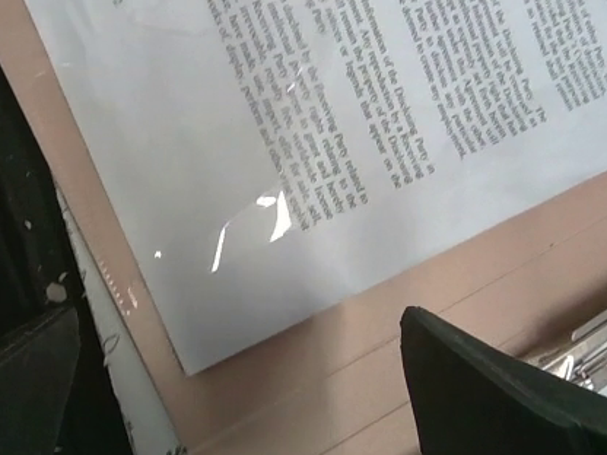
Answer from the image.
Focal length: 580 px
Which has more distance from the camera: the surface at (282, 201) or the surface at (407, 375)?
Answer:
The surface at (282, 201) is further away.
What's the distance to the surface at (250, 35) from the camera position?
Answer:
I'd say 6.8 inches.
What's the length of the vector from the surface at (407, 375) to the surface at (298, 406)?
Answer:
My estimate is 1.6 inches.
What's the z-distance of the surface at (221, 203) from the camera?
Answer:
6.6 inches, roughly.
